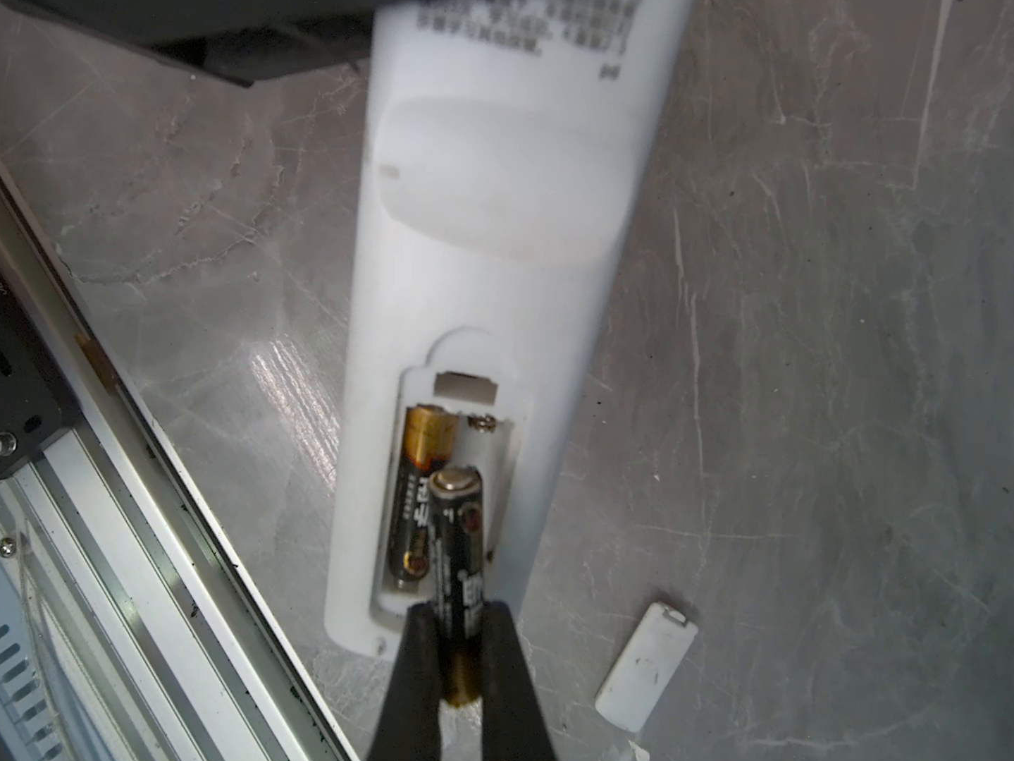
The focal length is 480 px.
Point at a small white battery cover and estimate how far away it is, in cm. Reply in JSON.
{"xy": [660, 641], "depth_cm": 22.6}
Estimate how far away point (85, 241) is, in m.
0.257
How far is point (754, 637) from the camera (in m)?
0.232
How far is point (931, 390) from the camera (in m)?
0.230
